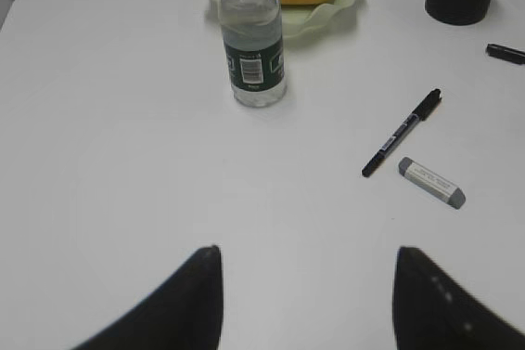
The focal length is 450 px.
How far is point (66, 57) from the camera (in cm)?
55.9
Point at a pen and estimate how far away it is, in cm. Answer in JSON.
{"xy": [401, 132], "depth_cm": 45.6}
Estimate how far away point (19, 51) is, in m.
0.57
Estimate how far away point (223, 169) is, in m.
0.44
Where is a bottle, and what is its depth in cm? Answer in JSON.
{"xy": [252, 44], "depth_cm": 42.9}
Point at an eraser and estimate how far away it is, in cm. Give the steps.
Position in the image: (431, 182)
Opposite edges: (399, 163), (464, 202)
Size in the image = √((464 − 399)² + (202 − 163)²) = 76 px
True size ≈ 6.6 cm
Depth = focal length × true size / size in the image = 450 × 6.6 / 76 = 39.1 cm
